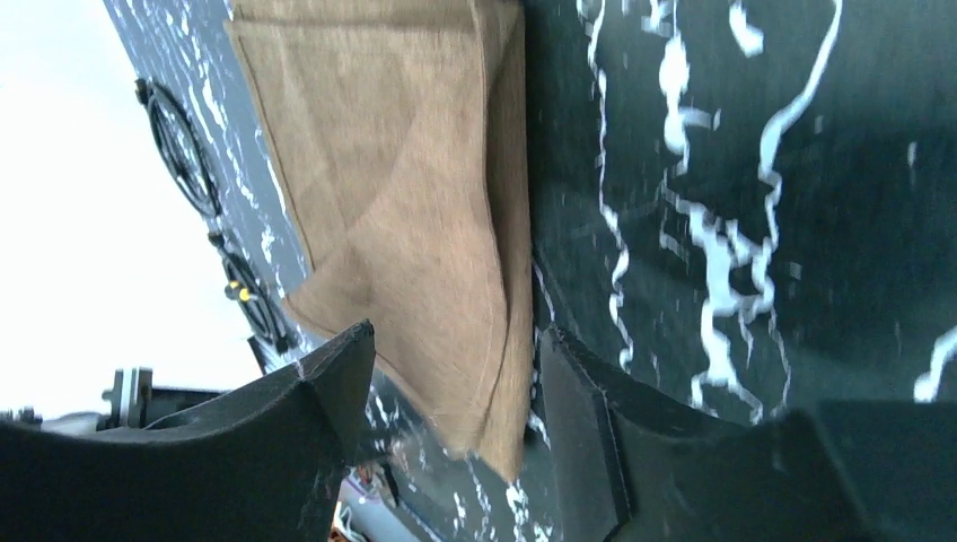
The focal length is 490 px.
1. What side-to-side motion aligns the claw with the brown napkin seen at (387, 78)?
left 3.1 cm
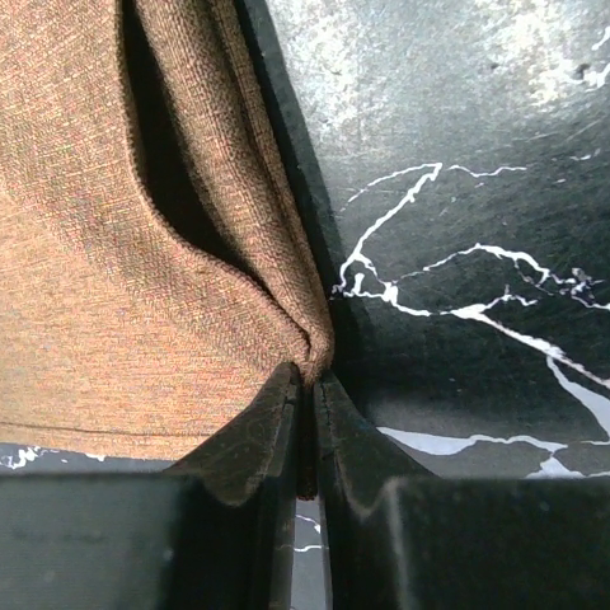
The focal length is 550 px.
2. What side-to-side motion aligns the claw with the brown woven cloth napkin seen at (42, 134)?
left 8.0 cm
